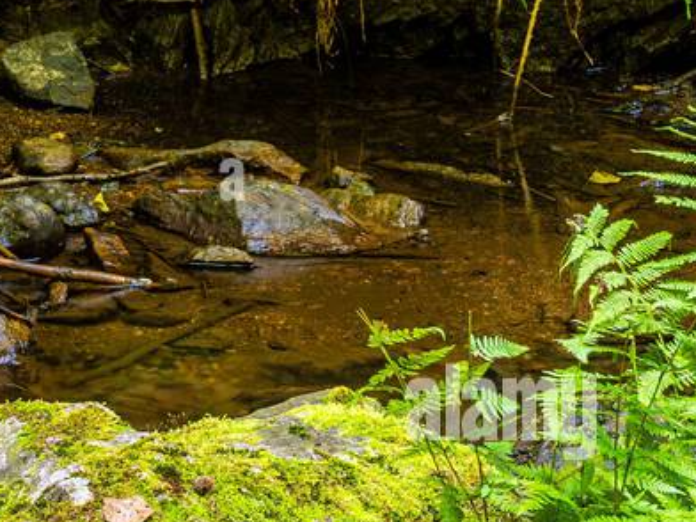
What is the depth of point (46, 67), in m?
6.36
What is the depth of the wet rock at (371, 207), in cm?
577.7
